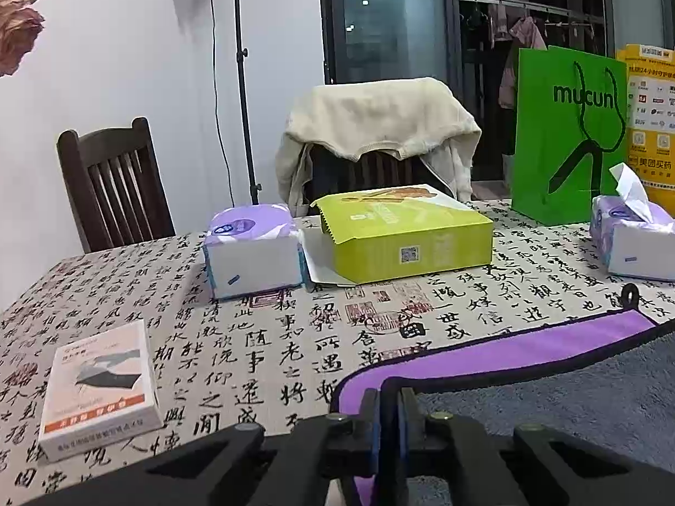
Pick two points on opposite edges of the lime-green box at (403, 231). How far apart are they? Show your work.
True size ≈ 17.3 cm
Edges: (332, 240), (491, 221)
Apparent size = √((491 - 332)² + (240 - 221)²) = 160 px
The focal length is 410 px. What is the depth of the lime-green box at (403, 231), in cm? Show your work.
Distance from the camera = focal length × true size / apparent size = 410 × 17.3 / 160 = 44.3 cm
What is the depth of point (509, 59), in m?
2.70
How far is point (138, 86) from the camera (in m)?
0.92
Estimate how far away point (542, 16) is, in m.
2.44
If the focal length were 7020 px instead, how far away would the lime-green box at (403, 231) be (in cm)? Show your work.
Distance from the camera = focal length × true size / apparent size = 7020 × 17.3 / 160 = 759.0 cm
